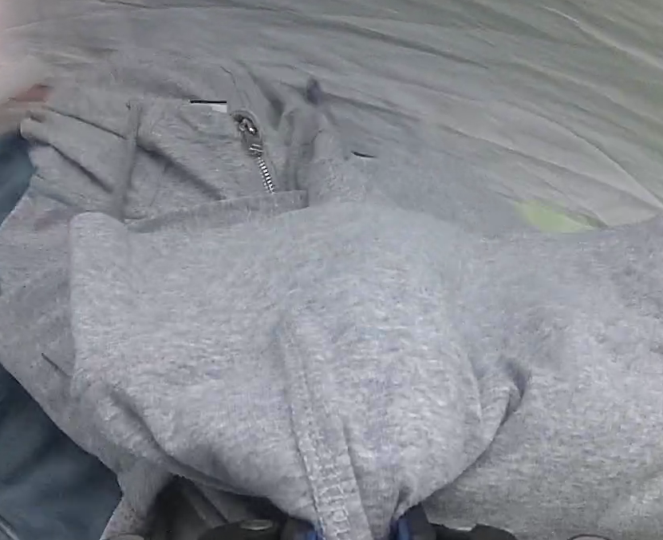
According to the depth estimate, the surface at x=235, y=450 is 12.0 cm from the camera.
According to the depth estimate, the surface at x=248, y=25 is 52.1 cm from the camera.
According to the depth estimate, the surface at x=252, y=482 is 11.7 cm from the camera.
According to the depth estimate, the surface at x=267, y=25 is 51.8 cm from the camera.
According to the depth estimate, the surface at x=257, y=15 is 51.5 cm from the camera.
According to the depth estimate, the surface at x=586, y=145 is 49.5 cm from the camera.
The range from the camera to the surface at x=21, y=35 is 54.4 cm.
